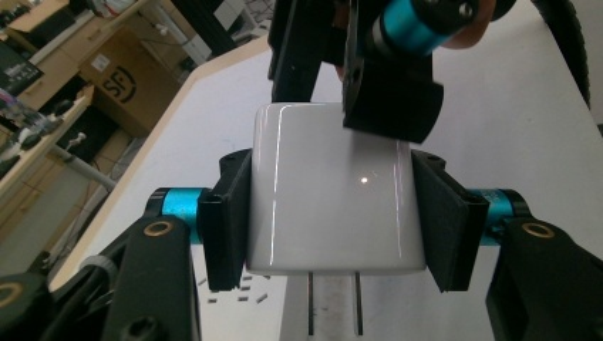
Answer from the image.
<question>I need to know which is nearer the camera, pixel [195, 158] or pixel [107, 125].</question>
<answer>Pixel [195, 158] is the nearer one.</answer>
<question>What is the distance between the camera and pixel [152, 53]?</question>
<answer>Roughly 2555 mm.</answer>
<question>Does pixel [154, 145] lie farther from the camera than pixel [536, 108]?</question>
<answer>Yep</answer>
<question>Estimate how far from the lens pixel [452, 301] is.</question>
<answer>Maybe 157 mm.</answer>
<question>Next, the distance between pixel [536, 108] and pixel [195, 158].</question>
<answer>I'd say 346 mm.</answer>
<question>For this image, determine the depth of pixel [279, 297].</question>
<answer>The camera is 174 mm from pixel [279, 297].</answer>
